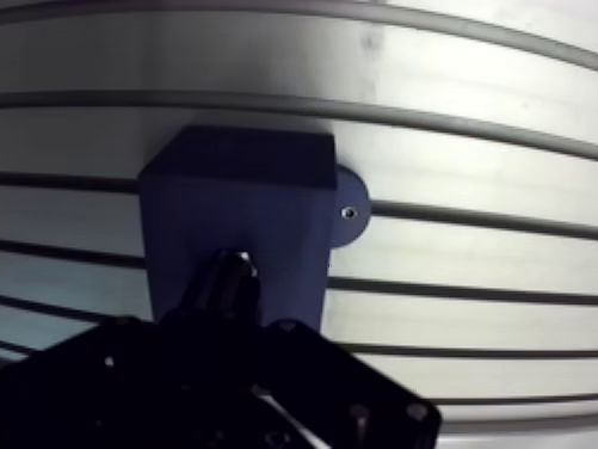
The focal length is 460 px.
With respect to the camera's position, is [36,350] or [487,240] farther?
[36,350]

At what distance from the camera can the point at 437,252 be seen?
250 millimetres

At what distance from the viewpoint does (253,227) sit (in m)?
0.17

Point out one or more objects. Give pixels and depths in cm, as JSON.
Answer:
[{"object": "screw", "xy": [350, 211], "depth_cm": 23.5}]

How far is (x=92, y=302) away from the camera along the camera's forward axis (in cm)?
28.1

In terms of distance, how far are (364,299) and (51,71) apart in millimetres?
222

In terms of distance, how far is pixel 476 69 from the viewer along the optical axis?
0.20 m

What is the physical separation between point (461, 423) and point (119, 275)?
27.6cm

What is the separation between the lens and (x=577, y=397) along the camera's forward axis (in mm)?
311

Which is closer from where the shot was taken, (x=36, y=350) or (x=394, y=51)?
(x=394, y=51)

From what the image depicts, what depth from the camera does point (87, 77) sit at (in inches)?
8.39

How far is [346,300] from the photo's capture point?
26.9 centimetres

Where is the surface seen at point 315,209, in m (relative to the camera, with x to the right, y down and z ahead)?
(0.006, -0.005, 0.165)

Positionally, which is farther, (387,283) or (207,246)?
(387,283)

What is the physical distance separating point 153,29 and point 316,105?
9.1 centimetres

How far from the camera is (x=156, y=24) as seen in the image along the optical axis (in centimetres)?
20.1

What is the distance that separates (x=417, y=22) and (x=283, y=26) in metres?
0.06

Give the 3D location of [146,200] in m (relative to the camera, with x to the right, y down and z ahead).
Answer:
(-0.058, -0.009, 0.166)
